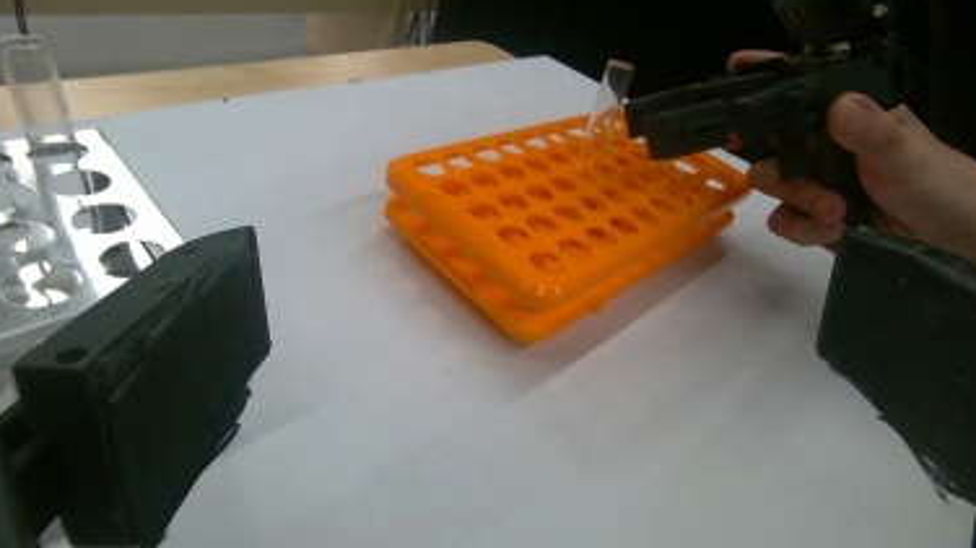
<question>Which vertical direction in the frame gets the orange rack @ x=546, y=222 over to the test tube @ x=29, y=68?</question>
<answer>Up.</answer>
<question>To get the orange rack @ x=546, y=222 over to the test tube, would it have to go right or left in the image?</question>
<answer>Left.</answer>
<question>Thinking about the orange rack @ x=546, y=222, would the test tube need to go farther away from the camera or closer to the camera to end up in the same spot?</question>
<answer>Farther.</answer>
